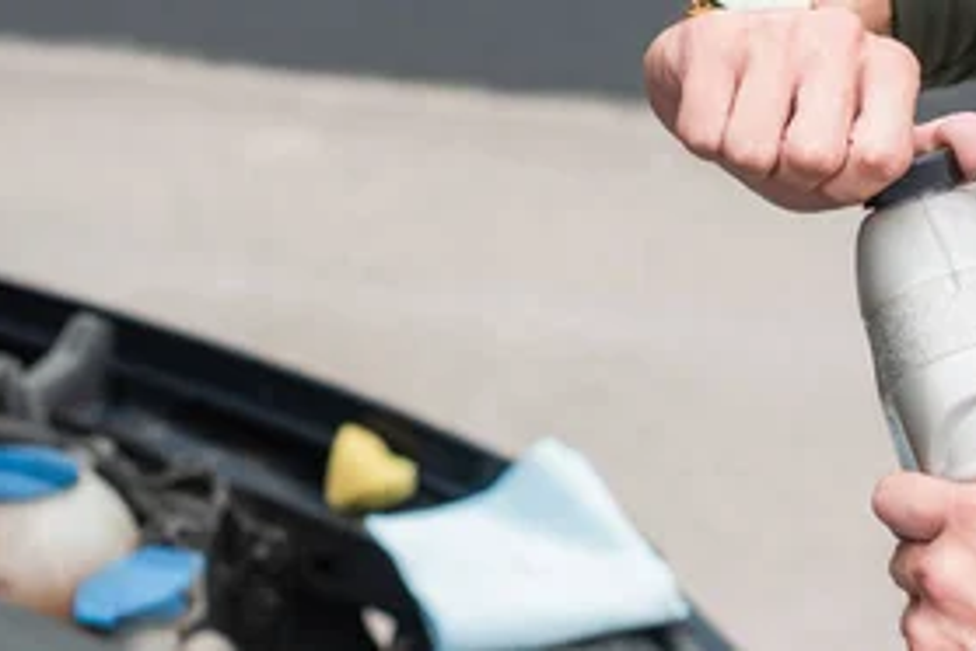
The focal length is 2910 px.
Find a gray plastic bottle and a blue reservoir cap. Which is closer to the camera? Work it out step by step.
Gray plastic bottle: pixel (967, 344), depth ≈ 108.7 cm
Blue reservoir cap: pixel (138, 589), depth ≈ 147.4 cm
Depths: 108.7 < 147.4
Answer: gray plastic bottle
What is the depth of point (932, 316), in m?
1.099
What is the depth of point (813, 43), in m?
1.139
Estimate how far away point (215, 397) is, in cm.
179.2
